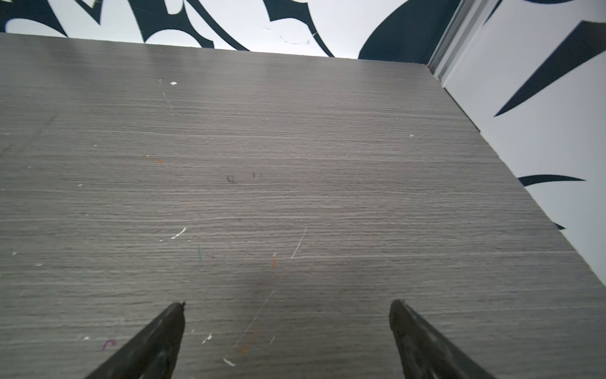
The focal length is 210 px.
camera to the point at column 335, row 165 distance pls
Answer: 8.7 in
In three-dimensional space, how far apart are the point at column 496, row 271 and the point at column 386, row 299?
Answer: 3.9 in
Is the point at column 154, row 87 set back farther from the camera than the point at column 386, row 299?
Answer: yep
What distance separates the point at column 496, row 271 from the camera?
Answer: 6.7 in
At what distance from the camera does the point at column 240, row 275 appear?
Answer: 5.9 in
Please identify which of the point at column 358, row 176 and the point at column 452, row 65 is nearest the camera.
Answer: the point at column 358, row 176
